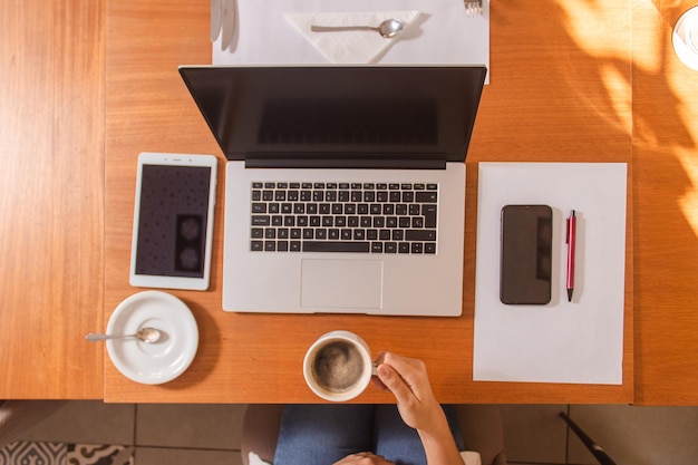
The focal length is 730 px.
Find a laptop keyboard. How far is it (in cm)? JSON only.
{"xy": [343, 218], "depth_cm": 106.0}
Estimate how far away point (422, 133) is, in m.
0.99
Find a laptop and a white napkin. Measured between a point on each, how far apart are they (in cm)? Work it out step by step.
Laptop: pixel (342, 184), depth ≈ 106.0 cm
White napkin: pixel (349, 39), depth ≈ 106.5 cm
Offset across the image ≈ 21.1 cm
Depth offset = 106.5 - 106.0 = 0.5 cm
Total distance = √(offset across the image² + depth offset²) = √(21.1² + 0.5²) = 21.1 cm
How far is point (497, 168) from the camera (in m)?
1.07
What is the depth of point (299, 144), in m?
1.02
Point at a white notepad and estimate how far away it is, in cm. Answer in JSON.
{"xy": [595, 283], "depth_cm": 106.2}
